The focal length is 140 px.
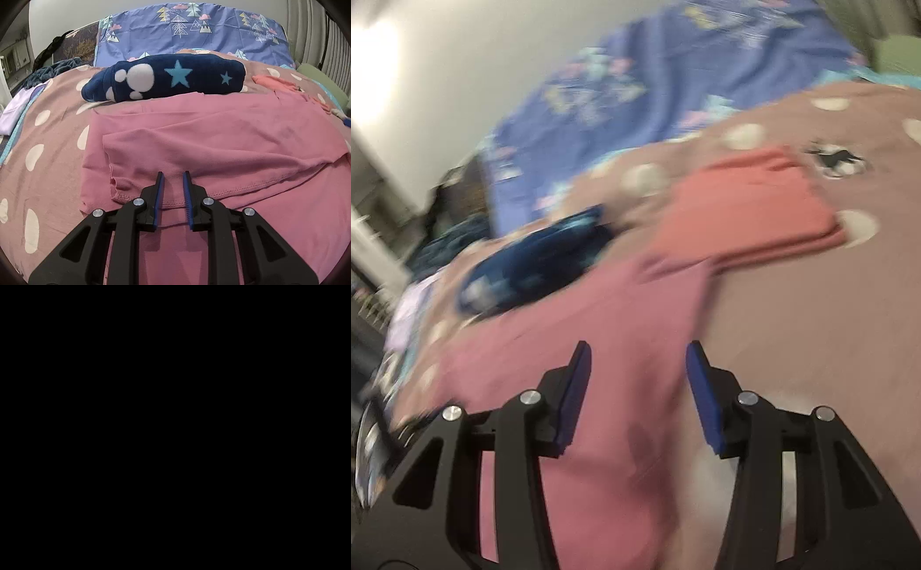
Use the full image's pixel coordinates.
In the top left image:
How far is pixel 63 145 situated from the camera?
166mm

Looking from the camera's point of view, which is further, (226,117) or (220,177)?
(226,117)

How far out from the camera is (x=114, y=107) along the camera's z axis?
23.5cm

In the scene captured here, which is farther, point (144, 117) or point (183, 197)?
point (144, 117)

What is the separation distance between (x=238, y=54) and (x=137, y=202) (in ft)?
3.145

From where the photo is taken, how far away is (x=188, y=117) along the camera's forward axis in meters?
0.160

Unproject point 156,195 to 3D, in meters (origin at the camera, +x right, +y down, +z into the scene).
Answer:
(-0.012, 0.037, 0.085)

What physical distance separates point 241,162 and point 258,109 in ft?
0.346

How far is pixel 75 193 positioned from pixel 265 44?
4.010 ft

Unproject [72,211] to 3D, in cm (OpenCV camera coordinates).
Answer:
(-10.4, 7.3, 9.4)

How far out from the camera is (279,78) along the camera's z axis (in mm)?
359

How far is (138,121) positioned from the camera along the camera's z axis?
0.525 feet

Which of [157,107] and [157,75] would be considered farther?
[157,75]

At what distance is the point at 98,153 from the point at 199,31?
0.919 m

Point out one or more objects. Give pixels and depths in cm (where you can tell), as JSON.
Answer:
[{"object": "stitched hem", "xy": [237, 190], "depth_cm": 10.0}, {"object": "spotted brown bedspread", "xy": [44, 135]}, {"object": "pink garment", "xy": [219, 135], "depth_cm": 13.3}, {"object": "blue patterned pillow", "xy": [193, 30], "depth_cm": 63.4}]

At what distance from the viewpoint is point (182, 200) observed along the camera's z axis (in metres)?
0.101

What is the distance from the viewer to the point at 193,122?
14.4 centimetres

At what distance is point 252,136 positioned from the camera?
0.433 feet
